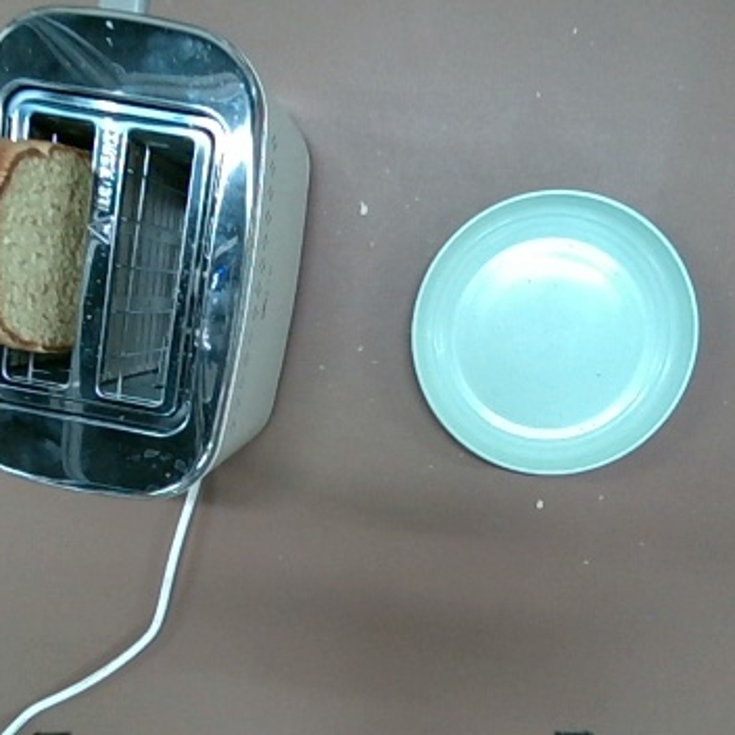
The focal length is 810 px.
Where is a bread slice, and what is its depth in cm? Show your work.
Position in the image: (30, 188)
Edge pixels: (10, 346), (32, 140)
Span in the image = sqrt((32 - 10)^2 + (346 - 140)^2) = 207 px
Physical span ≈ 10.0 cm
Distance = focal length * physical span / span in the image = 810 * 10.0 / 207 = 39.1 cm
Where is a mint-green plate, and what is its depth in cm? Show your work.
Position in the image: (558, 318)
Edge pixels: (412, 332), (696, 332)
Span in the image = 696 - 412 = 284 px
Physical span ≈ 19.7 cm
Distance = focal length * physical span / span in the image = 810 * 19.7 / 284 = 56.2 cm
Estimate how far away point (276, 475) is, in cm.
61.9
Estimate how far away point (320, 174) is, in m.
0.580
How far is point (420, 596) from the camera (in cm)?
62.8
